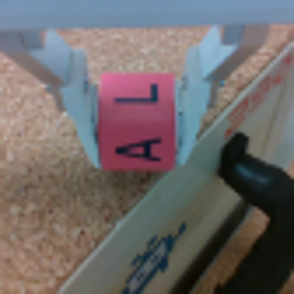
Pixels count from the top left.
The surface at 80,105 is 0.056 m above the work surface.
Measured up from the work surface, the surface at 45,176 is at 0.000 m.
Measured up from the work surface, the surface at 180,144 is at 0.022 m.
